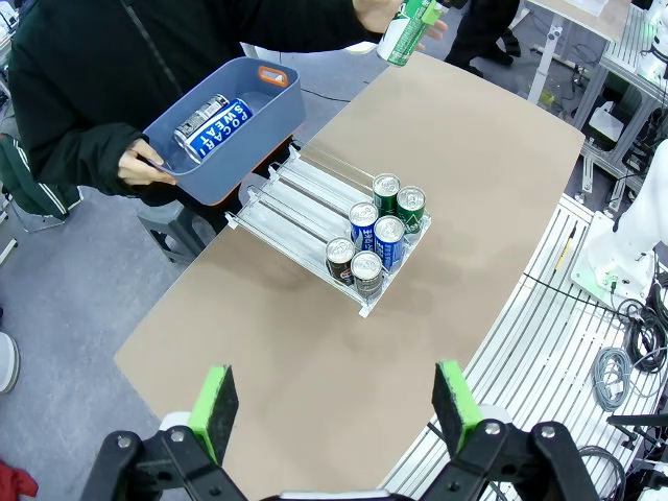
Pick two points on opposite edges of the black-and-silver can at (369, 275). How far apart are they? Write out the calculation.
True size ~ 4.9 cm
Opposite edges: (353, 275), (382, 275)
Size in the image = 382 - 353 = 29 px
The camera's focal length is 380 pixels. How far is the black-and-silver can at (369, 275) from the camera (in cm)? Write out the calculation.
Distance from the camera = focal length * true size / size in the image = 380 * 4.9 / 29 = 64.2 cm
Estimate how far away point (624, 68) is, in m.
1.148
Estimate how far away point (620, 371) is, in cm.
69.2
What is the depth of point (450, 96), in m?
0.935
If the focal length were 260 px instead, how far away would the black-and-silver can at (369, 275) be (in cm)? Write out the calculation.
Distance from the camera = focal length * true size / size in the image = 260 * 4.9 / 29 = 43.9 cm
